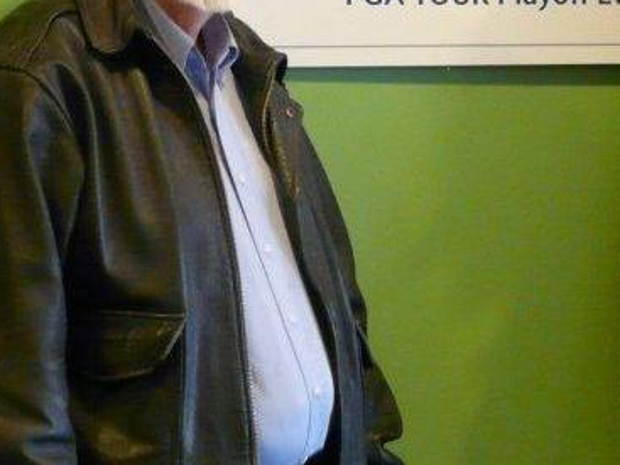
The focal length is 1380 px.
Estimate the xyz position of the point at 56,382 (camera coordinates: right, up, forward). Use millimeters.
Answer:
(-284, -168, 1601)

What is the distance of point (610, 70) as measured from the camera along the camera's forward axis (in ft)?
7.42

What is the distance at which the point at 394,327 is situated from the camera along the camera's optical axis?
226cm

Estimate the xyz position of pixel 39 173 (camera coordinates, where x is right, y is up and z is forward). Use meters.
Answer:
(-0.31, 0.07, 1.62)

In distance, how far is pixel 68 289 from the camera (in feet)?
5.48

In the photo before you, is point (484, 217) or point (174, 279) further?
point (484, 217)

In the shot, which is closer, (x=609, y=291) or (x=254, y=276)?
(x=254, y=276)

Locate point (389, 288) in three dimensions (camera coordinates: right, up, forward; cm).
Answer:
(13, -9, 226)

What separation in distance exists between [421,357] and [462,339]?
7cm

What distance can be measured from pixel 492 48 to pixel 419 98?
144mm

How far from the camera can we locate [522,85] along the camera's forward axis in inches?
88.6

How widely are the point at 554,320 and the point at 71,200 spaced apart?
97 cm

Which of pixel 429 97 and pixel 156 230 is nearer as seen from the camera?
pixel 156 230

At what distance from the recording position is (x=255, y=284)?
1733 millimetres

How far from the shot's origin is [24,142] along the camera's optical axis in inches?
63.3

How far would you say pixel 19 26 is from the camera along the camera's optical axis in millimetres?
1715

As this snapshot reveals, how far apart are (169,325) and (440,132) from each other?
0.75 meters

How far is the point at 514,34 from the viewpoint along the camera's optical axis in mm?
2221

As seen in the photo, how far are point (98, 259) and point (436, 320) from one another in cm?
78

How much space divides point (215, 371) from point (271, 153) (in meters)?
0.33

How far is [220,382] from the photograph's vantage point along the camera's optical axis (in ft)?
5.48
